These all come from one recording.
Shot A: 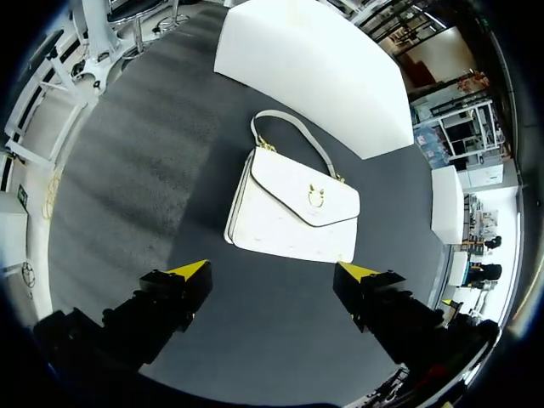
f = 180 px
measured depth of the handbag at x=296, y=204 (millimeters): 233
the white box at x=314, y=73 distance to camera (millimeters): 211
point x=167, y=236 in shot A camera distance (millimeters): 228
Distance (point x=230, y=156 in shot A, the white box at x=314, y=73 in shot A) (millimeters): 186
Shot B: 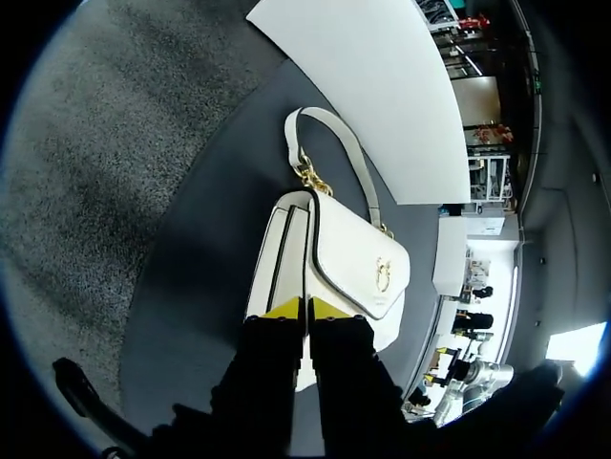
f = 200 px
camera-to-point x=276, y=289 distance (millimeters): 128
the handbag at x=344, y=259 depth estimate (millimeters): 147
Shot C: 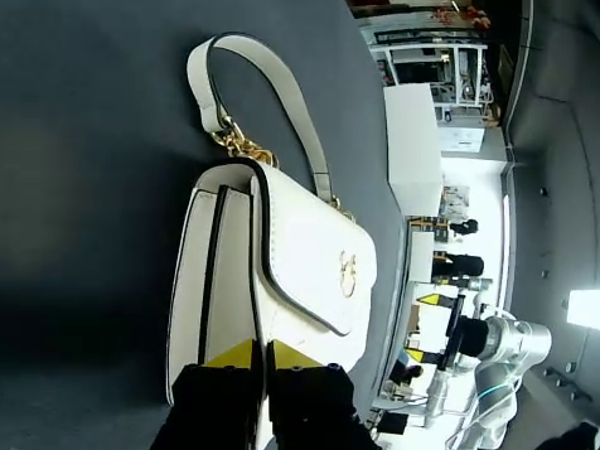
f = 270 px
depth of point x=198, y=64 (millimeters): 118
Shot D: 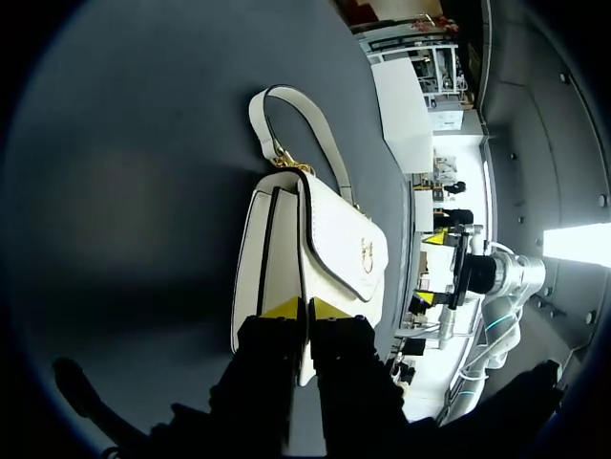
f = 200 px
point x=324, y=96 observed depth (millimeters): 240
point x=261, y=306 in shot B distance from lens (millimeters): 128
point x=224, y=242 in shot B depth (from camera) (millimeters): 138
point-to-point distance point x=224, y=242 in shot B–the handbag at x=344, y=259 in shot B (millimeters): 88
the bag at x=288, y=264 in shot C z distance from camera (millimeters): 123
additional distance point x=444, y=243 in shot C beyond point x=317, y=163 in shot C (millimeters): 4662
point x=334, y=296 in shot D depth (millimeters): 138
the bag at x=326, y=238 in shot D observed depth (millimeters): 127
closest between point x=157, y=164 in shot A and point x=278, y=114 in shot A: point x=157, y=164 in shot A
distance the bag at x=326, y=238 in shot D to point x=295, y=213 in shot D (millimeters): 25
